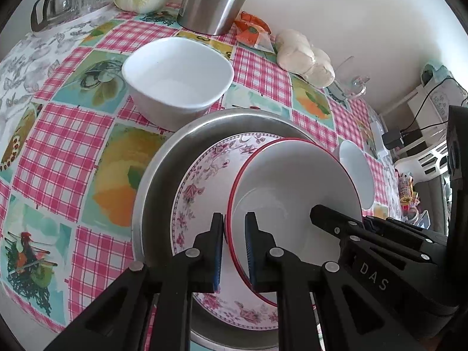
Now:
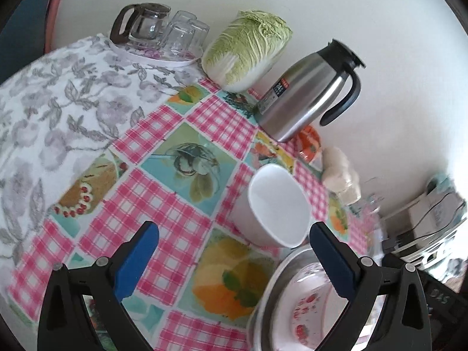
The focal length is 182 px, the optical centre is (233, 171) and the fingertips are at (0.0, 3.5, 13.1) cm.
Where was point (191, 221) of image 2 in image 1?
[92, 124]
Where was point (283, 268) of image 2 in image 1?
[180, 138]
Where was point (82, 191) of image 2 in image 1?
[14, 142]
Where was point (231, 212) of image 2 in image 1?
[136, 103]
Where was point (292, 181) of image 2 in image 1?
[197, 46]
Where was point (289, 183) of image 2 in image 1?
[192, 49]
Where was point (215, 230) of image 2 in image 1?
[117, 125]
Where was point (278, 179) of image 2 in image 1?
[173, 48]
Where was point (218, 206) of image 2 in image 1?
[122, 102]
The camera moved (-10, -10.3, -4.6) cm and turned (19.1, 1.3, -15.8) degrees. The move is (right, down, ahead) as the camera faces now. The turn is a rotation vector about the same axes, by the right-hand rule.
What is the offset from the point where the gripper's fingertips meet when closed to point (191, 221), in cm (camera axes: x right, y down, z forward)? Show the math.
Match in image 1: (92, 124)
Lens distortion: too large to triangulate
Depth by eye ≈ 21.5 cm
Right of the camera ≈ -5.1 cm
Down from the camera ≈ 6.1 cm
Offset = (right, down, depth) − fingertips = (-5.1, 6.1, 21.5) − (0.0, 3.5, 13.1) = (-5.1, 2.6, 8.4) cm
Is that point where the fingertips would close? no
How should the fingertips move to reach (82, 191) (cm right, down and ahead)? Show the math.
Match in image 1: (14, 142)
Lens distortion: too large to triangulate
Depth by eye ≈ 15.4 cm
Right of the camera ≈ -17.1 cm
Down from the camera ≈ 2.3 cm
Offset = (right, down, depth) − fingertips = (-17.1, 2.3, 15.4) − (0.0, 3.5, 13.1) = (-17.1, -1.2, 2.3) cm
Is that point where the fingertips would close? no
